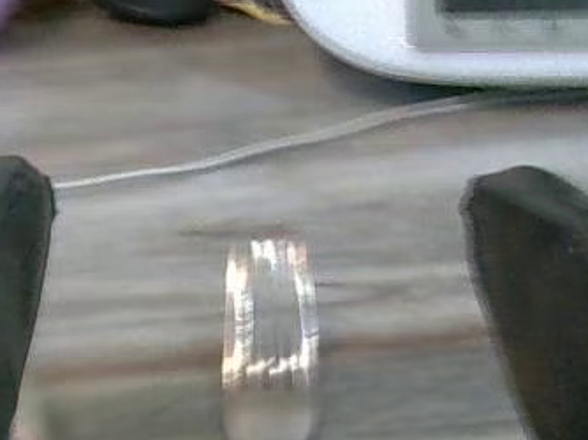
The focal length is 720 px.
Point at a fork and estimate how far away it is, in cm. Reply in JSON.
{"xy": [271, 338], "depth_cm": 20.9}
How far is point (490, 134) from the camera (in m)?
0.34
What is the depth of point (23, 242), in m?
0.09
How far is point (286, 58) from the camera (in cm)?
46.9
